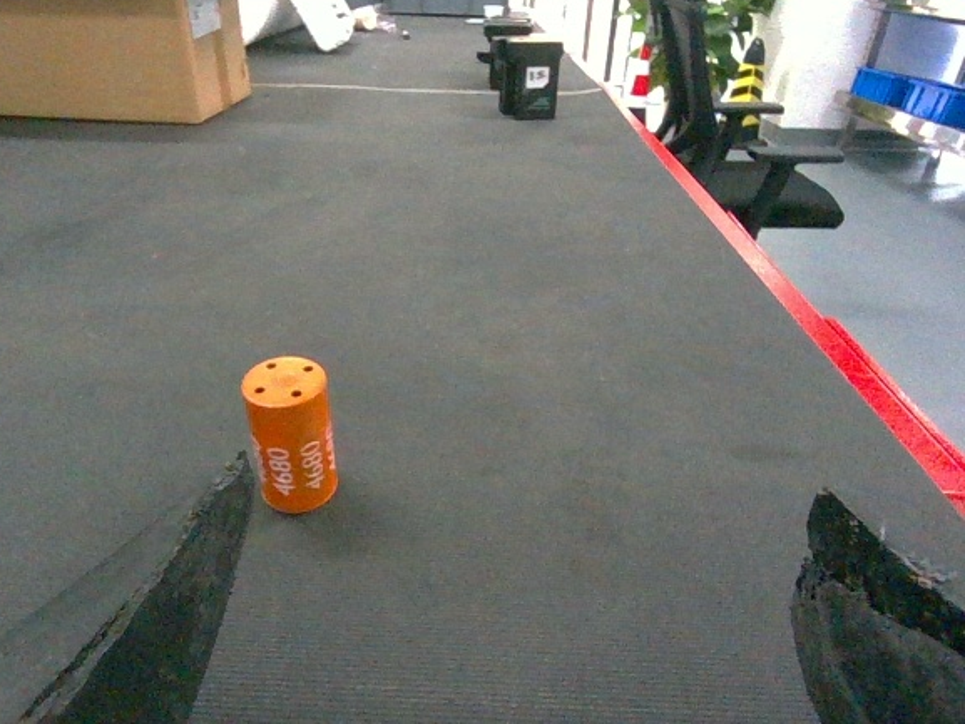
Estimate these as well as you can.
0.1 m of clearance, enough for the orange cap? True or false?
True
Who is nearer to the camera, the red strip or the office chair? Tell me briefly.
The red strip is in front.
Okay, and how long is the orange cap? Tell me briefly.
My estimate is 0.092 m.
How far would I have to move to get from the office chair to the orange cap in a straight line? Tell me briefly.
They're about 1.846 m apart.
